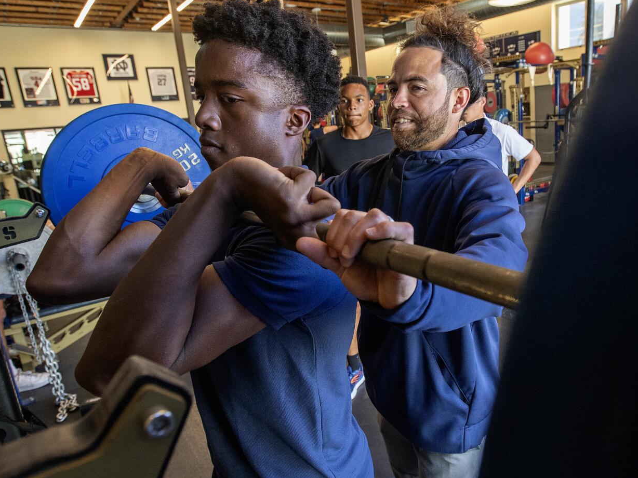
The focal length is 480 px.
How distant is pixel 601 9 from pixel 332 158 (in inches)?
389

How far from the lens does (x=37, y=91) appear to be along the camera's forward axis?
450 inches

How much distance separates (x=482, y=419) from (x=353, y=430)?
0.41 m

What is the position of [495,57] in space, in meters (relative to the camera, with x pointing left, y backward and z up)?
(-3.58, -9.44, 3.68)

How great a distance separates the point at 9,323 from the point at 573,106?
12.3ft

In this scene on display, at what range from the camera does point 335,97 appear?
1336 millimetres

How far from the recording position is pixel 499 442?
19cm

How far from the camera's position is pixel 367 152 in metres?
2.85

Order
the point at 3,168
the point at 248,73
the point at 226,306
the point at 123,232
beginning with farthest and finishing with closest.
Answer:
1. the point at 3,168
2. the point at 123,232
3. the point at 248,73
4. the point at 226,306

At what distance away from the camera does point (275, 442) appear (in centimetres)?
90

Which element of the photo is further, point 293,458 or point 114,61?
point 114,61

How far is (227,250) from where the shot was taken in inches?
41.2

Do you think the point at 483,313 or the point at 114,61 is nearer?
the point at 483,313

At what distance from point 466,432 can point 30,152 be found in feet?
36.6

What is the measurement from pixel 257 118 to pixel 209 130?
109 mm

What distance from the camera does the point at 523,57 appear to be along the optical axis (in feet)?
23.1

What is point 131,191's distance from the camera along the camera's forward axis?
1359 mm

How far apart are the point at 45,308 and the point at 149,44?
1109 cm

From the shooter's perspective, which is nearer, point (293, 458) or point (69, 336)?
point (293, 458)

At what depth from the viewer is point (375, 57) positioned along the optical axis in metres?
14.7

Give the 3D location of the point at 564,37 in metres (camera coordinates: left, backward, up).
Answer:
(-5.33, -9.93, 4.40)

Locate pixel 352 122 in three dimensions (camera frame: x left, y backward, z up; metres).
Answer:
(-0.21, -2.87, 0.68)

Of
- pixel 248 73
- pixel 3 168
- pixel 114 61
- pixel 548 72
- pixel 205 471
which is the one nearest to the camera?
pixel 248 73
